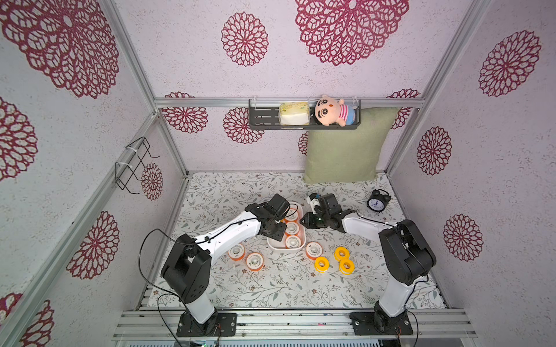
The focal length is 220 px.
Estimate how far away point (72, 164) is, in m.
0.592
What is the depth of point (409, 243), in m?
0.556
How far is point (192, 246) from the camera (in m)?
0.483
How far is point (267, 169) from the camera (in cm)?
127.1
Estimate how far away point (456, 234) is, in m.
0.816
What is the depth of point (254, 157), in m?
1.214
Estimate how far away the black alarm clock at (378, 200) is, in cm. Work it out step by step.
Edge pixels: (373, 210), (384, 190)
Real size ≈ 11.2 cm
Size in pixels = √((384 - 373)² + (210 - 190)²) = 23 px
Depth = focal length × real size / size in pixels = 220 × 11.2 / 23 = 107.1 cm
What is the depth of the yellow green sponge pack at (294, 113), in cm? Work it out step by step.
Edge pixels: (279, 113), (310, 113)
Real size ≈ 13.3 cm
Size in pixels = 310 - 279 = 31 px
Depth = focal length × real size / size in pixels = 220 × 13.3 / 31 = 94.4 cm
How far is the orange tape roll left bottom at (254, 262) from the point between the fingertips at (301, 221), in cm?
26.5
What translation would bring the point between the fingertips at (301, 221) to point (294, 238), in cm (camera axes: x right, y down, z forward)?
-3.1, 7.0, -1.8
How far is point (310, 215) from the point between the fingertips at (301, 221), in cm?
10.6
